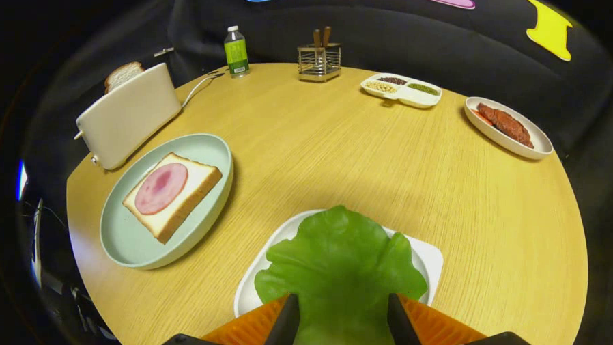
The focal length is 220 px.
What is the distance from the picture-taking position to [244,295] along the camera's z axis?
14.1 centimetres

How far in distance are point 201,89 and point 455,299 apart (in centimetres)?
75.1

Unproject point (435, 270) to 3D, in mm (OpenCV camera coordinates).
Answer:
(100, 86, 137)

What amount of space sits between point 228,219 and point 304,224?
85mm

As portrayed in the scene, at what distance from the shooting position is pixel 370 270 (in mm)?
138

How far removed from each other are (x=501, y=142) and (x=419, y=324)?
0.347m

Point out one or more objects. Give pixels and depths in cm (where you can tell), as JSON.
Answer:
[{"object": "green plate", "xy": [131, 247]}, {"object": "leafy greens", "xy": [341, 268], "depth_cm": 14.3}, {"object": "bread", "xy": [174, 195], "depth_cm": 20.6}, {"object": "toaster", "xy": [127, 118]}, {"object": "white tray", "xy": [433, 260], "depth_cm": 14.4}]

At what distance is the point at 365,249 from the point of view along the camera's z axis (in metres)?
0.151

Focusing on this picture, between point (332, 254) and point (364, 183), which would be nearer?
point (332, 254)

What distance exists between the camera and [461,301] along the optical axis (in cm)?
11.6

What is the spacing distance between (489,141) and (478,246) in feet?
0.779

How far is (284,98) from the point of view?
0.418 meters

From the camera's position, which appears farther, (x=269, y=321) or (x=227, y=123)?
(x=227, y=123)

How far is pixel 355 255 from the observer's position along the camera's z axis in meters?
0.149

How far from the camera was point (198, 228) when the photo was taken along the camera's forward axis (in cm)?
17.1

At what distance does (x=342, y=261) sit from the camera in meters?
0.147

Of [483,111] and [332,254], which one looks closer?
[332,254]

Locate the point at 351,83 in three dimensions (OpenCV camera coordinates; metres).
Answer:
(0.091, -0.236, 0.465)
